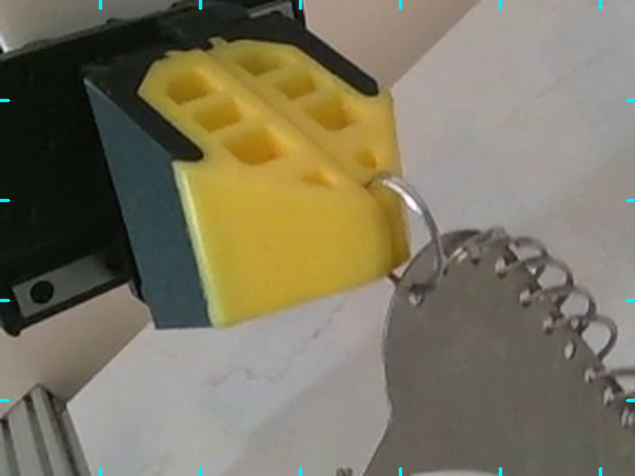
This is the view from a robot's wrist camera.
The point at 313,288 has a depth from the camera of 16.3 centimeters.
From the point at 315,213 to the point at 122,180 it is 4.9 centimeters.
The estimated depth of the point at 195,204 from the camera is 15.8 centimeters.
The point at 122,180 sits 18.3 centimeters from the camera.
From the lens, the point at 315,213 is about 15.6 centimeters away.
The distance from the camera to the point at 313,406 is 55.1 centimeters.
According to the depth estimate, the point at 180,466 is 59.4 centimeters from the camera.
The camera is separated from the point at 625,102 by 57.0 centimeters.
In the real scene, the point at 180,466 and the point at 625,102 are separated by 38.6 centimeters, point to point.
